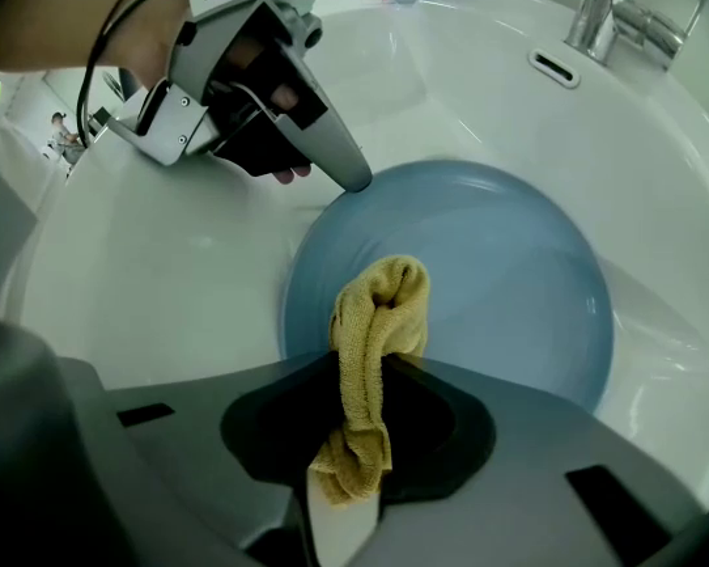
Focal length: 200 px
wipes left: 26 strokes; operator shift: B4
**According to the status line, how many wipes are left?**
There are 26 strokes left.

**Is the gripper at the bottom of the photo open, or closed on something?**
The gripper is closed on something, pinching it between its jaws.

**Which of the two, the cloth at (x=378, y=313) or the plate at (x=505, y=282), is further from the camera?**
the plate

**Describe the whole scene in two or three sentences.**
A gripper holds a yellow cloth over a round blue plate lying in a white sink. A second, hand-held gripper reaches in from the upper left with its tip at the plate's rim. Part of a chrome faucet shows at the upper right, and a person is visible in the background at the far left.

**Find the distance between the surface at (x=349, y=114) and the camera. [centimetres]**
20.9 cm

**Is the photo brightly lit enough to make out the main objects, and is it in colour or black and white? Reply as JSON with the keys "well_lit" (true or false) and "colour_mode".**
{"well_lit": true, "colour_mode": "colour"}

